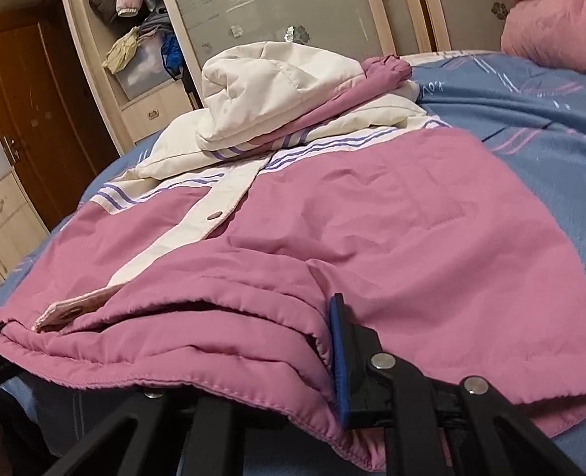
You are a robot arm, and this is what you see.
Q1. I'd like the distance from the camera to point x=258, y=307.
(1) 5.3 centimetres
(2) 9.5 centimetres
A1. 2

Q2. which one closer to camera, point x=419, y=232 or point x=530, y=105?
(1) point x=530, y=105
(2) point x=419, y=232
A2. 2

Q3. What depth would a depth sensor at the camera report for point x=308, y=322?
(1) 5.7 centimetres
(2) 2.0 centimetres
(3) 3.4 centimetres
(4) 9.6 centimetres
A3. 4

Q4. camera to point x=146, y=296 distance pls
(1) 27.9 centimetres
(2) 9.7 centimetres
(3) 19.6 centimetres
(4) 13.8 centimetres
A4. 2

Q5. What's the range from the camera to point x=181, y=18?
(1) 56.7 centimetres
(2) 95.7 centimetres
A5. 2

